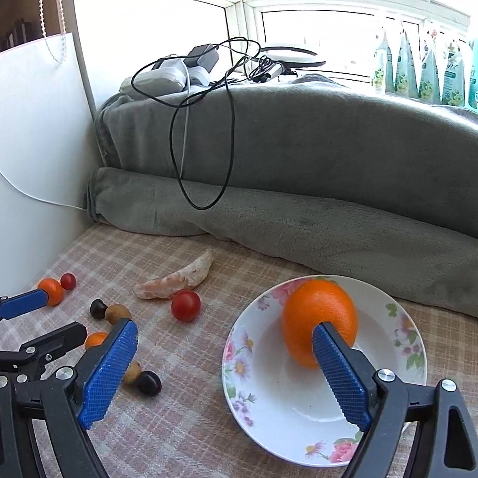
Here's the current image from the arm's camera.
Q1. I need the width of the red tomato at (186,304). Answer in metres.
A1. approx. 0.031 m

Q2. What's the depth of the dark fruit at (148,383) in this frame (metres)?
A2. approx. 0.195 m

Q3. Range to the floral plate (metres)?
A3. approx. 0.173 m

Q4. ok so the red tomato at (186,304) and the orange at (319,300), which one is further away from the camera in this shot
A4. the red tomato

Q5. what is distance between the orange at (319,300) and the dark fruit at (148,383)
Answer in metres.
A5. approx. 0.162 m

